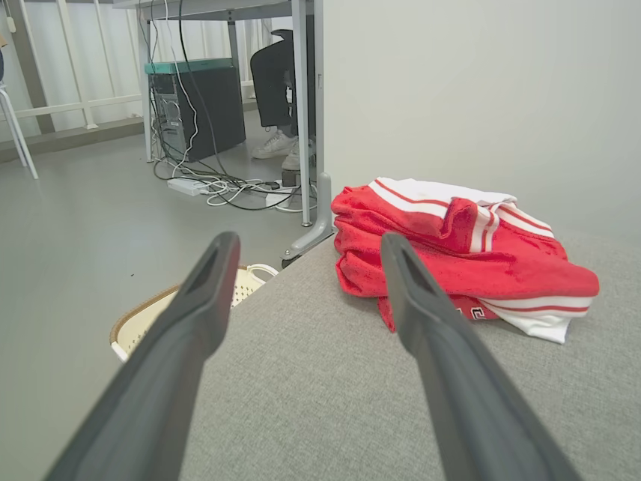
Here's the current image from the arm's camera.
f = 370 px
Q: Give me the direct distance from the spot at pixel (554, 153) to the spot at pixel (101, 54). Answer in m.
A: Roughly 2.862 m.
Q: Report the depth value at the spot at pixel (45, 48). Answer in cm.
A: Roughly 221.1 cm from the viewpoint.
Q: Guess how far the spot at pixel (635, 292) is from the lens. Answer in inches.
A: Close to 12.9 in.
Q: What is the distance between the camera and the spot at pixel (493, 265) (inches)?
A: That's 11.4 in.
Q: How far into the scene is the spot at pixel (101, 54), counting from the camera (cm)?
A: I'd say 243.1 cm.
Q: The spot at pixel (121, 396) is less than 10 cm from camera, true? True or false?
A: True.
